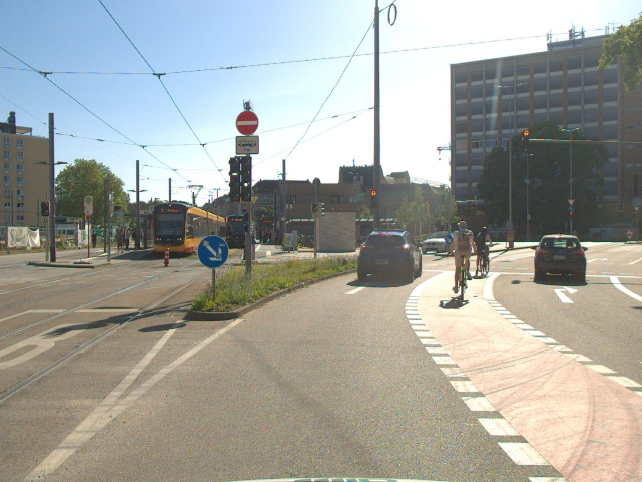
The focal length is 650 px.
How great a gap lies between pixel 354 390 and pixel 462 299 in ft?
30.8

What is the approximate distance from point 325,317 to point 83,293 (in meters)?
7.83

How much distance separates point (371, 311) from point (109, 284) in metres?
10.1

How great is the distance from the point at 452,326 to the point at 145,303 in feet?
22.3

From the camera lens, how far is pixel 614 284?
20.6m

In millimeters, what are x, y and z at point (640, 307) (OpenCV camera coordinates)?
(7084, 1394, 14474)

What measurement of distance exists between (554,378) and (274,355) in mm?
3361

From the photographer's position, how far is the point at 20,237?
168 ft

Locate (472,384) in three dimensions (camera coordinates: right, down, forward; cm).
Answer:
(160, 143, 686)

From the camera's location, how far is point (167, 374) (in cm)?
718

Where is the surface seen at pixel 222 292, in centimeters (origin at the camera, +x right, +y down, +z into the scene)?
(-217, 107, 1421)

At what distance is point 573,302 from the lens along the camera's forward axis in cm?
1519

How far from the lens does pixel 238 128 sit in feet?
53.6

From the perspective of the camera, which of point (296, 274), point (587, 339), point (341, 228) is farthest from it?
point (341, 228)

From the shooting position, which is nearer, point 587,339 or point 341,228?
point 587,339

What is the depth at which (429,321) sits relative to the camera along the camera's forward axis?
11.5 metres

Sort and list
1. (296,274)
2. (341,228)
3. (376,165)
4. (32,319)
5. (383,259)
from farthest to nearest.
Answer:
(341,228), (376,165), (383,259), (296,274), (32,319)

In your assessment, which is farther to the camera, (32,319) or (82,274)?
(82,274)

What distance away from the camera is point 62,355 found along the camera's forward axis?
319 inches

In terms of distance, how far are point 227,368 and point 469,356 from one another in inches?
123

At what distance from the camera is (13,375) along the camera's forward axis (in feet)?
23.2

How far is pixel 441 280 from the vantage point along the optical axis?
21.0 m

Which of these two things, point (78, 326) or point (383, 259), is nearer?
point (78, 326)
